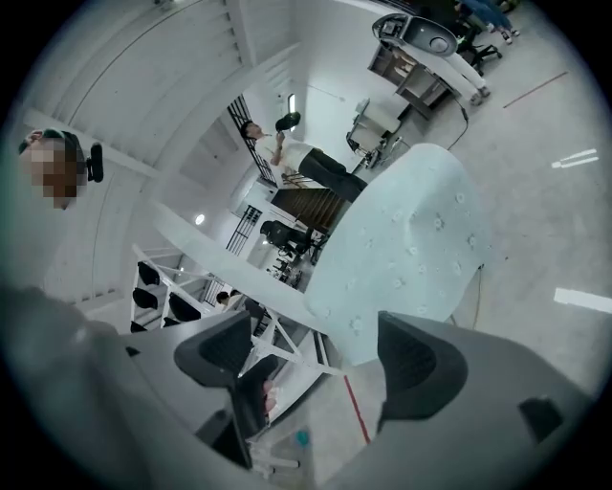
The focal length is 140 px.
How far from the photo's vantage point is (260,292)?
1317mm

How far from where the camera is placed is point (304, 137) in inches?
162.74

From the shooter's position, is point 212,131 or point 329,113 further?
point 212,131

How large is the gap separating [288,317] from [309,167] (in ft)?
4.942

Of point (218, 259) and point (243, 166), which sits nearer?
point (218, 259)

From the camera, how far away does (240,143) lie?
619.3cm

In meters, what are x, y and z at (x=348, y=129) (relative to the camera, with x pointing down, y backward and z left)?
(-2.848, -3.020, -0.958)

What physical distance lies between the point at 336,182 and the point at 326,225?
6.800 ft

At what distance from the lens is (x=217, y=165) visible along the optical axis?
586.9cm

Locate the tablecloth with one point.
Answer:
(412, 240)

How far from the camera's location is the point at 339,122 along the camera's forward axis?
294.4 cm

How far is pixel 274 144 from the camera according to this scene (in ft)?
4.361

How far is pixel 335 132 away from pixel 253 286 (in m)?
4.155

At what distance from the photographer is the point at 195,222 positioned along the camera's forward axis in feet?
19.074

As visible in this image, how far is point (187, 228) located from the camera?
1324 mm

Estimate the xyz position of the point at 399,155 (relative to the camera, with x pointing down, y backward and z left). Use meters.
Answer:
(-1.094, -1.474, -1.105)

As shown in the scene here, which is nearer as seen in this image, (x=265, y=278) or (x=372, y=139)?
(x=265, y=278)

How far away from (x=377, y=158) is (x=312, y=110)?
227.5 cm
